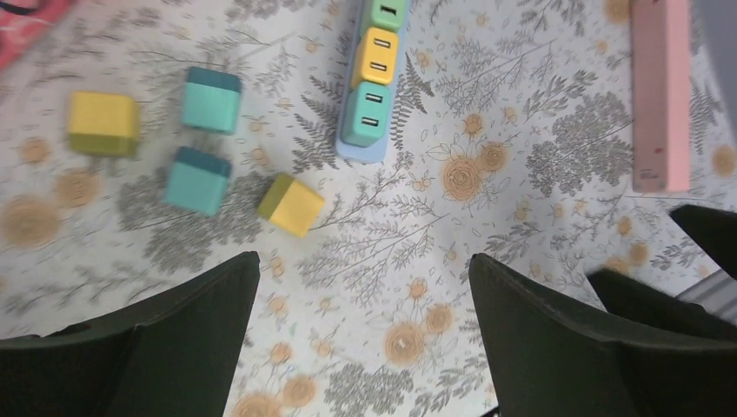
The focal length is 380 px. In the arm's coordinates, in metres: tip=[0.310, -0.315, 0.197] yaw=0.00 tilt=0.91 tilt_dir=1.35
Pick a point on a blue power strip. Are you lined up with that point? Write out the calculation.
Blue power strip: pixel (369, 155)
Spot straight below the gripper: (309, 235)
Offset right in the image: about 0.048 m
Offset up in the image: about 0.069 m
Image right, in the arm's axes = (cos(yaw), sin(yaw)) = (cos(0.00), sin(0.00)) = (1.000, 0.000)
Image up, in the arm's axes = (-sin(yaw), cos(yaw)) = (0.000, 1.000)
Move = offset right * image right + offset up * image up = 0.048 * (1.000, 0.000) + 0.069 * (0.000, 1.000) = (0.048, 0.069) m
Goal = tip + move = (0.310, -0.315) + (0.048, 0.069) = (0.358, -0.246) m
Distance to move = sqrt(0.048^2 + 0.069^2) = 0.084 m
Lined up (within 0.02 m)? 0.084 >= 0.02, so no
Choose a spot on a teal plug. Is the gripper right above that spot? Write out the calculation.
Teal plug: pixel (369, 99)
Spot straight below the gripper: (309, 235)
Offset right in the image: about 0.035 m
Offset up in the image: about 0.104 m
Image right, in the arm's axes = (cos(yaw), sin(yaw)) = (cos(0.00), sin(0.00)) = (1.000, 0.000)
Image up, in the arm's axes = (-sin(yaw), cos(yaw)) = (0.000, 1.000)
Move = offset right * image right + offset up * image up = 0.035 * (1.000, 0.000) + 0.104 * (0.000, 1.000) = (0.035, 0.104) m
Goal = tip + move = (0.310, -0.315) + (0.035, 0.104) = (0.345, -0.211) m
Distance to move = sqrt(0.035^2 + 0.104^2) = 0.110 m
Lined up (within 0.02 m)? 0.110 >= 0.02, so no
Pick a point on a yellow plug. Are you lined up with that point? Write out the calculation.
Yellow plug: pixel (377, 49)
Spot straight below the gripper: (309, 235)
Offset right in the image: about 0.040 m
Offset up in the image: about 0.140 m
Image right, in the arm's axes = (cos(yaw), sin(yaw)) = (cos(0.00), sin(0.00)) = (1.000, 0.000)
Image up, in the arm's axes = (-sin(yaw), cos(yaw)) = (0.000, 1.000)
Move = offset right * image right + offset up * image up = 0.040 * (1.000, 0.000) + 0.140 * (0.000, 1.000) = (0.040, 0.140) m
Goal = tip + move = (0.310, -0.315) + (0.040, 0.140) = (0.350, -0.175) m
Distance to move = sqrt(0.040^2 + 0.140^2) = 0.146 m
Lined up (within 0.02 m)? 0.146 >= 0.02, so no
